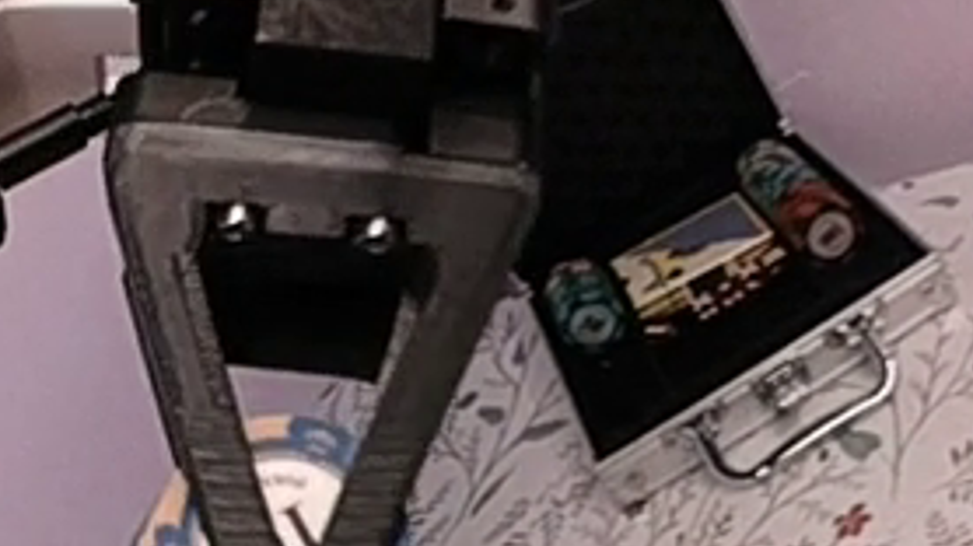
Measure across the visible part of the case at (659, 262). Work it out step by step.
Actual size: about 20.1 cm
Opposite edges: (552, 347), (811, 144)
Apparent size = sqrt((811 - 552)^2 + (347 - 144)^2) = 329 px
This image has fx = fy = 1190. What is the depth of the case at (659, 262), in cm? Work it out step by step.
Distance from the camera = focal length * actual size / apparent size = 1190 * 20.1 / 329 = 72.7 cm
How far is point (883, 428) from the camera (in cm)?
54.4
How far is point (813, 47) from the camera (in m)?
0.69
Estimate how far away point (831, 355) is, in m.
0.58
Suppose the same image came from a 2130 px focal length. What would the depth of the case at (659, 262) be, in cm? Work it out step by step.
Distance from the camera = focal length * actual size / apparent size = 2130 * 20.1 / 329 = 130.1 cm
